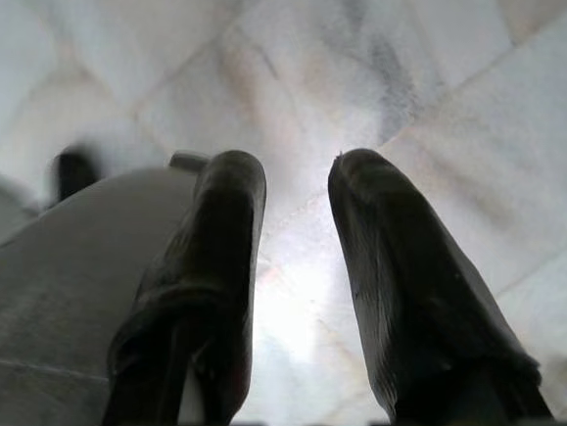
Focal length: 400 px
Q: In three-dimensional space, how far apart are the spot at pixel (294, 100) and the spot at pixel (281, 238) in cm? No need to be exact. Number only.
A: 21
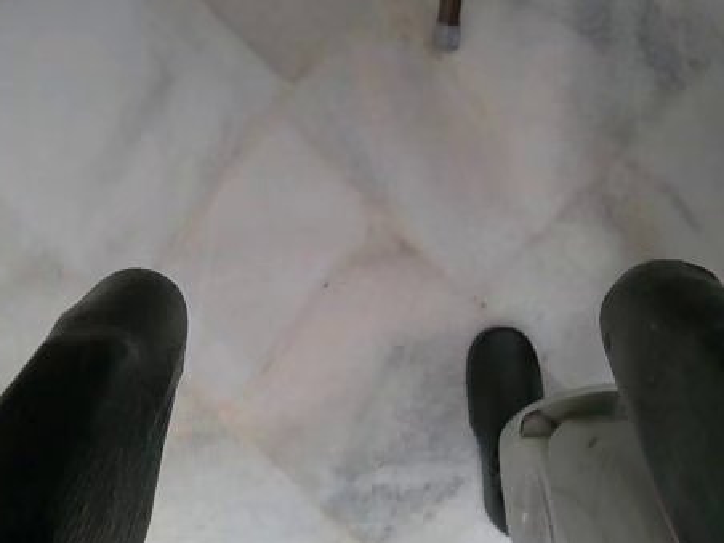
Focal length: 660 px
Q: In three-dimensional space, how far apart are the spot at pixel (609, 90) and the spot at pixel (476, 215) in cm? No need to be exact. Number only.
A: 17
